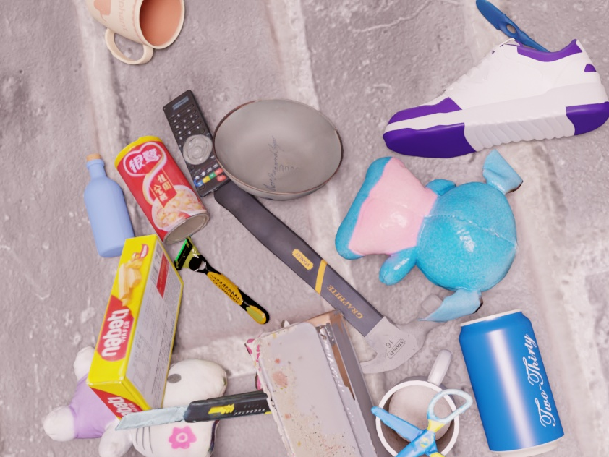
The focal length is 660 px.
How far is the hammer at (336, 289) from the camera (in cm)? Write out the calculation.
Opposite edges: (213, 193), (423, 345)
Actual size across the line of sight ≈ 30.7 cm
Apparent size = √((423 - 213)² + (345 - 193)²) = 259 px
Depth = focal length × actual size / apparent size = 660 × 30.7 / 259 = 78.2 cm
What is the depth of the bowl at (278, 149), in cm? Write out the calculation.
Opposite edges: (214, 149), (343, 149)
Actual size across the line of sight ≈ 15.3 cm
Apparent size = 343 - 214 = 129 px
Depth = focal length × actual size / apparent size = 660 × 15.3 / 129 = 78.3 cm
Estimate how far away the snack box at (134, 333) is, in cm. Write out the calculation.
Opposite edges: (157, 235), (114, 394)
Actual size across the line of sight ≈ 18.3 cm
Apparent size = √((157 - 114)² + (394 - 235)²) = 165 px
Depth = focal length × actual size / apparent size = 660 × 18.3 / 165 = 73.2 cm
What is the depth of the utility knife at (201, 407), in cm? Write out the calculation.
Opposite edges: (117, 424), (268, 400)
Actual size across the line of sight ≈ 16.6 cm
Apparent size = √((268 - 117)² + (424 - 400)²) = 153 px
Depth = focal length × actual size / apparent size = 660 × 16.6 / 153 = 71.6 cm
